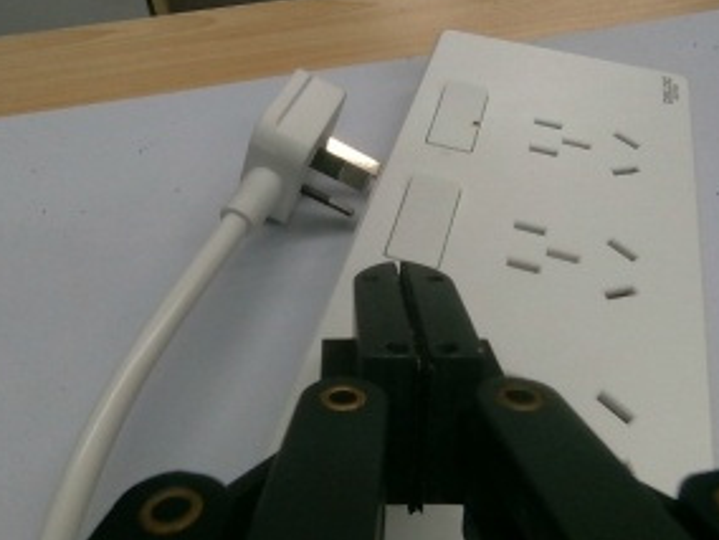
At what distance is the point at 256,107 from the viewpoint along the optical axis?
207 millimetres

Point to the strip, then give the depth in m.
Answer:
(550, 229), 0.144 m

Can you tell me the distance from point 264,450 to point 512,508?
83 mm

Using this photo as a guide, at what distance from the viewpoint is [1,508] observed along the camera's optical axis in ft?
0.398

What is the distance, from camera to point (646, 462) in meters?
0.109

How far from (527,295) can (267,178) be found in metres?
0.075

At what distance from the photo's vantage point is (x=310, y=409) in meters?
0.069

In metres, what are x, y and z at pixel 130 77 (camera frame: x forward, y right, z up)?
(0.253, -0.107, 0.089)

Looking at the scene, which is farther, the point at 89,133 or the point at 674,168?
the point at 89,133

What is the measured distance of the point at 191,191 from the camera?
18.1 cm

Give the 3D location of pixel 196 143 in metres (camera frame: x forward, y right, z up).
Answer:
(0.195, -0.058, 0.045)

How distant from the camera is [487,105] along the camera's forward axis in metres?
0.174

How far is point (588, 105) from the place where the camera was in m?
0.176

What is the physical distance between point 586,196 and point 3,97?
9.66 inches

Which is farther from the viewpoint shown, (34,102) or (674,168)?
(34,102)

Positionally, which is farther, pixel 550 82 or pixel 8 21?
pixel 8 21

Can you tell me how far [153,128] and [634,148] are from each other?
161 millimetres

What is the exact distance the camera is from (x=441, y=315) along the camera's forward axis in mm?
88
